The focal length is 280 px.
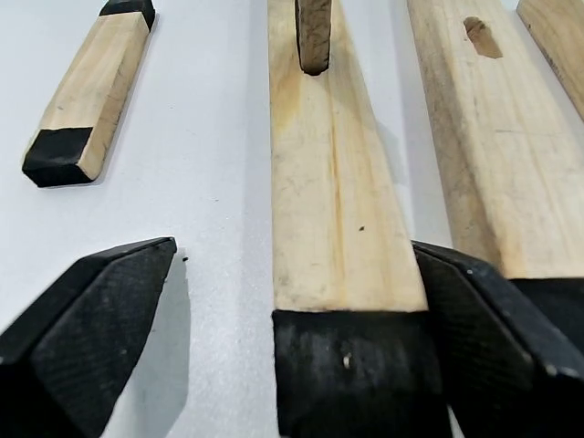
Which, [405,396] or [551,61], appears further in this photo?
[551,61]

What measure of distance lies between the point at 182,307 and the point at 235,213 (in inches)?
1.59

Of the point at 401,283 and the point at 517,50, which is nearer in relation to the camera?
the point at 401,283

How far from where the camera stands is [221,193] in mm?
115

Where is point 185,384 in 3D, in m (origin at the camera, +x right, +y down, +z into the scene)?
(-0.033, 0.047, 0.085)

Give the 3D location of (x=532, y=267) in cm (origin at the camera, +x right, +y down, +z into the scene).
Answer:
(6.8, 1.0, 7.8)

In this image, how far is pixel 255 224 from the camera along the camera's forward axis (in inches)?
4.29

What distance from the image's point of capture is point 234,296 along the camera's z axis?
3.82 inches

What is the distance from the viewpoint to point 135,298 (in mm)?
74

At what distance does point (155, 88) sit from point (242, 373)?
0.142 metres

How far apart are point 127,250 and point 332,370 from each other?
6.1cm

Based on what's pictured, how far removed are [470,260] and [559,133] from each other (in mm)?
77

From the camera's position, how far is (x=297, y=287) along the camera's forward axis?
2.71 inches

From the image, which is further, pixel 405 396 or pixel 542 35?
pixel 542 35

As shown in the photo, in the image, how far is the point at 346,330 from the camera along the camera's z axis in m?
0.064

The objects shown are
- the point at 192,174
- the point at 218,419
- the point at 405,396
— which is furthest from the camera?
the point at 192,174

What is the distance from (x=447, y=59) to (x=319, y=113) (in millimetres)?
71

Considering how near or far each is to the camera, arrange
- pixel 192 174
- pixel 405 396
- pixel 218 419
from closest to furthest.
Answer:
1. pixel 405 396
2. pixel 218 419
3. pixel 192 174

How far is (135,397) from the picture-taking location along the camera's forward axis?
0.275ft

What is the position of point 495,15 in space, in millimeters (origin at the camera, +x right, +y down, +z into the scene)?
(99, -106, 133)

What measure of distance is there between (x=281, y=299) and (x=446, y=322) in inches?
1.58

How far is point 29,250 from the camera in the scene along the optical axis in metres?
0.105

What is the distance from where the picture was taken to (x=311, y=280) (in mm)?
69
